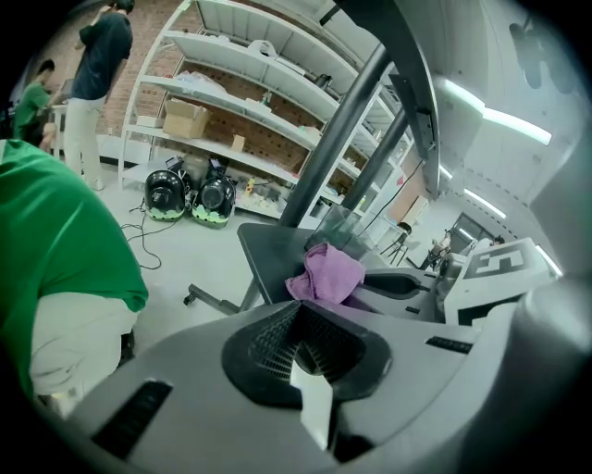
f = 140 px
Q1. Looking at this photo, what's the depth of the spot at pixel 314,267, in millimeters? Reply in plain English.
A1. I'd say 156 millimeters.

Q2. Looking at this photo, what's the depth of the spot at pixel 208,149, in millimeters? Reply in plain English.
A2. I'd say 910 millimeters.

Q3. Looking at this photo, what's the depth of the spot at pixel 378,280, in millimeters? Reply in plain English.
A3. I'd say 156 millimeters.

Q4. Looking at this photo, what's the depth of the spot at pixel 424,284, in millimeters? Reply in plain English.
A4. I'd say 107 millimeters.

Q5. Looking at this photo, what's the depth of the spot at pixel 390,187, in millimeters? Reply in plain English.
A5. I'd say 1884 millimeters.

